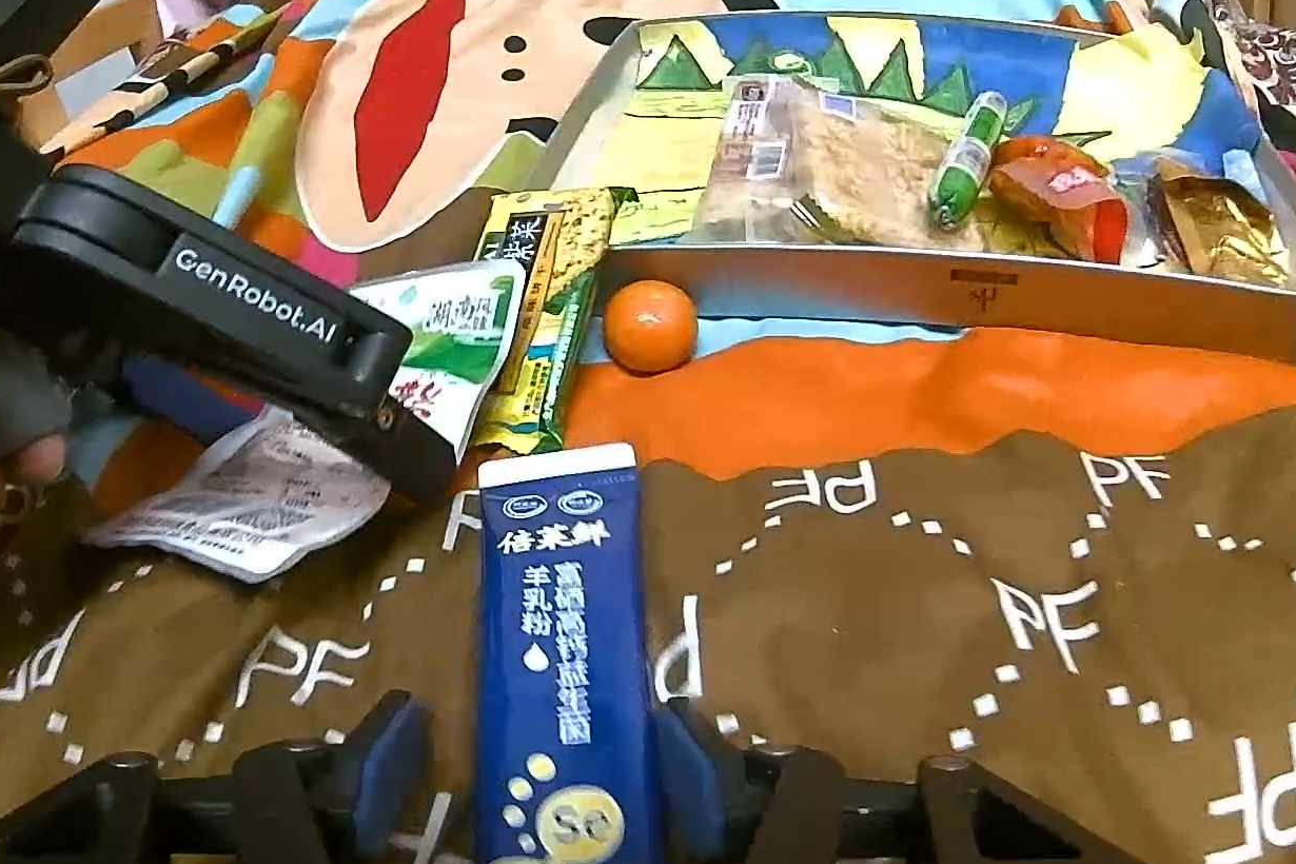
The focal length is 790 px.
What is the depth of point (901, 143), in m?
0.264
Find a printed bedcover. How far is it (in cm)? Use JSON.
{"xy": [950, 641], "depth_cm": 15.6}
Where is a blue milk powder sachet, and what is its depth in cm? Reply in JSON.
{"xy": [560, 641], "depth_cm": 14.3}
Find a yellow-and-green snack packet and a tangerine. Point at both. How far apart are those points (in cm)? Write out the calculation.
Yellow-and-green snack packet: at (544, 294), depth ≈ 25.6 cm
Tangerine: at (649, 322), depth ≈ 26.3 cm
Offset across the image ≈ 3.7 cm
Depth offset = 26.3 - 25.6 = 0.7 cm
Total distance = √(offset across the image² + depth offset²) = √(3.7² + 0.7²) = 3.8 cm
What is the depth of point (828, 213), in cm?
24.2
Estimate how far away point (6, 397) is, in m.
0.148
